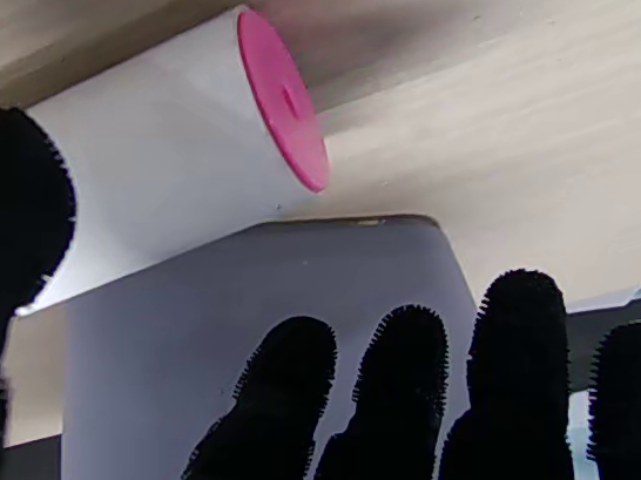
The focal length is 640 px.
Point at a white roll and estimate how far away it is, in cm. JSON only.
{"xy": [183, 133], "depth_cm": 12.3}
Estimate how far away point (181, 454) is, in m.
0.183
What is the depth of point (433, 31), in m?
0.158
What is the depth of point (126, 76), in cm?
12.9
